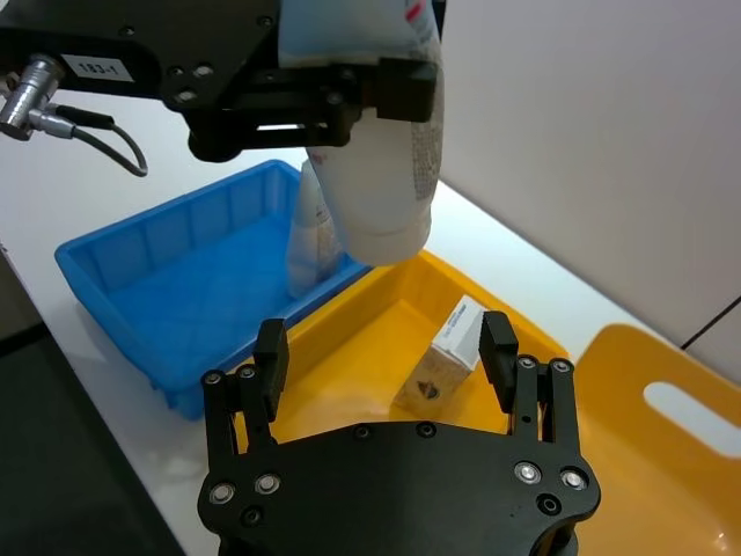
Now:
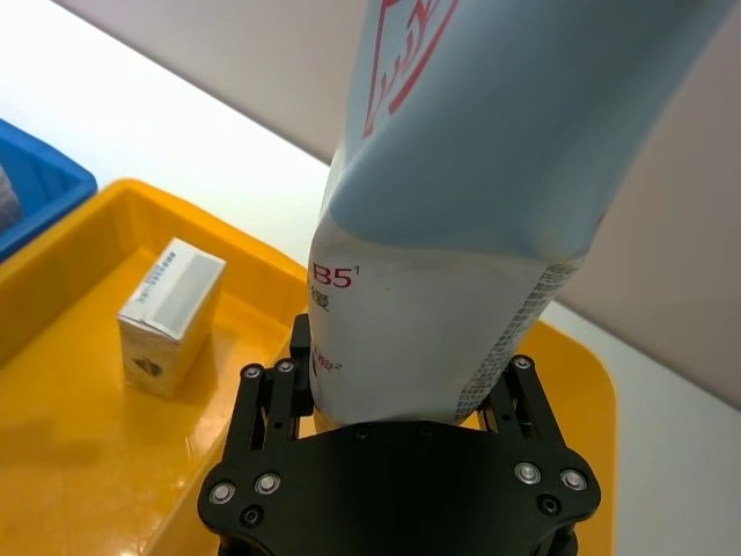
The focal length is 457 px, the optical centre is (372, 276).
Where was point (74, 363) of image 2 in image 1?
[357, 379]
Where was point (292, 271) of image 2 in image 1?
[538, 336]
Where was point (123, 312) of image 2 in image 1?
[434, 342]
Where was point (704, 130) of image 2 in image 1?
out of view
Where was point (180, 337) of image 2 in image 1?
[473, 369]
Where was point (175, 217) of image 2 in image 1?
[445, 279]
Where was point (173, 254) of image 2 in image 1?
[464, 306]
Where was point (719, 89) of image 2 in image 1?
out of view
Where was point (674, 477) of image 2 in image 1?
out of view
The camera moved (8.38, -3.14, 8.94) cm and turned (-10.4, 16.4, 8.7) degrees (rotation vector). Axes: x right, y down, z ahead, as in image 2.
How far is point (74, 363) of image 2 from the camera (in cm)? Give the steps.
Same point in image 1: (357, 379)
Lens distortion: small
Corrected for the turn = (357, 379) rotated by (10.4, -16.4, -8.7) degrees = (234, 308)
Parallax in x = 234 − 74 = 160 px
Pixels from centre = 234 − 372 = -138 px
Depth = (focal length × move right − pixels from centre × move ahead) / parallax = (457 × 8.38 − (-138) × 8.94) / 160 = (3829.66 − (-1233.72)) / 160 = 5063.38 / 160 = 31.6 cm
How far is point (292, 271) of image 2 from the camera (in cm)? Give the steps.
Same point in image 1: (538, 336)
Lens distortion: small
Corrected for the turn = (538, 336) rotated by (10.4, -16.4, -8.7) degrees = (401, 237)
Parallax in x = 401 − 292 = 109 px
Pixels from centre = 401 − 372 = 29 px
Depth = (focal length × move right − pixels from centre × move ahead) / parallax = (457 × 8.38 − 29 × 8.94) / 109 = (3829.66 − 259.26) / 109 = 3570.4 / 109 = 32.8 cm
